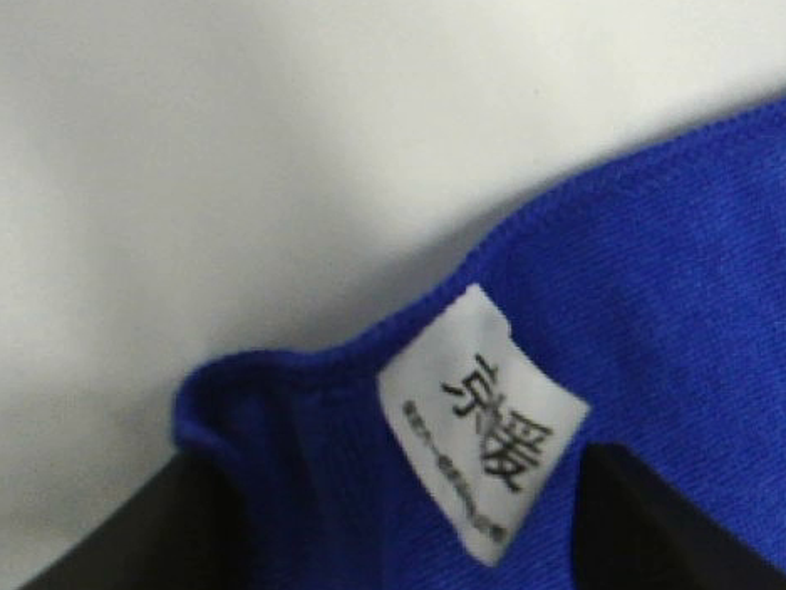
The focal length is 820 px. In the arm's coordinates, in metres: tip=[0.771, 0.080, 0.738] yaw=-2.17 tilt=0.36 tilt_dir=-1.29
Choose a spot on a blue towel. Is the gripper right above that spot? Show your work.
Blue towel: pixel (724, 285)
Where the gripper would land: (383, 491)
Error right in the image ≈ 0.059 m
Error up in the image ≈ 0.032 m
Image right, in the arm's axes = (cos(yaw), sin(yaw)) = (cos(-2.17), sin(-2.17)) = (-0.564, -0.826)
Image up, in the arm's axes = (-sin(yaw), cos(yaw)) = (0.826, -0.564)
Move = error right × image right + error up × image up = 0.059 × (-0.564, -0.826) + 0.032 × (0.826, -0.564) = (-0.007, -0.067) m
Target = tip + move = (0.771, 0.080) + (-0.007, -0.067) = (0.764, 0.013) m
Length of the move = √((-0.007)² + (-0.067)²) = 0.067 m
Lined up (within 0.02 m)? 0.067 ≥ 0.02, so no
